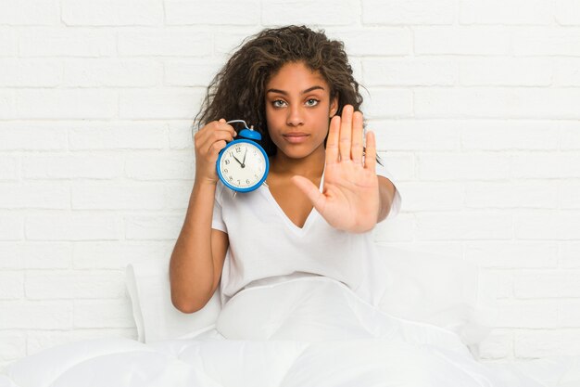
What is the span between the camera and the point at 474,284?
1919 mm

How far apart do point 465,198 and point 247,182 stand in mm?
673

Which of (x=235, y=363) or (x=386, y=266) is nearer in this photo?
(x=235, y=363)

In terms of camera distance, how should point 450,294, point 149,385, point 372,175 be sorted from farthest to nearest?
point 450,294 → point 372,175 → point 149,385

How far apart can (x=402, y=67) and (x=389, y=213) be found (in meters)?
0.43

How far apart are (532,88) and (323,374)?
1208 mm

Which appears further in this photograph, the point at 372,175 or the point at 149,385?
the point at 372,175

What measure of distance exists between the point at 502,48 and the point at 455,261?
615 mm

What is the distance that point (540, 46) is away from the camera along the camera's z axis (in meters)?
1.98

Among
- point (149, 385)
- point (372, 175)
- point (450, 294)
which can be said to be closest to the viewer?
point (149, 385)

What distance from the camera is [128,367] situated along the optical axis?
1212 millimetres

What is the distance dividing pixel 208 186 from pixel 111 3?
0.63m

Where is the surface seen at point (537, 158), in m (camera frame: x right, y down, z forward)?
(0.71, -0.10, 2.00)

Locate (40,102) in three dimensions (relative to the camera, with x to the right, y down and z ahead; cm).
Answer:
(-70, -26, 197)

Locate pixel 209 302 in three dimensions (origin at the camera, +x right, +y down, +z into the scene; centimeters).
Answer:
(-22, 29, 189)

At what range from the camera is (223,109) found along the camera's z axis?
1.89 m

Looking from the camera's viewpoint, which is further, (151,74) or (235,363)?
(151,74)

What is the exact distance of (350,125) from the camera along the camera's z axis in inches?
60.9

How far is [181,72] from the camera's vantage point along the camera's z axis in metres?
1.96

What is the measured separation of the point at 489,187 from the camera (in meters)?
2.00

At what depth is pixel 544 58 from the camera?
198cm

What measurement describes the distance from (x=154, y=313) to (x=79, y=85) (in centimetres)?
67

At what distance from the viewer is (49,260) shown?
1998 millimetres
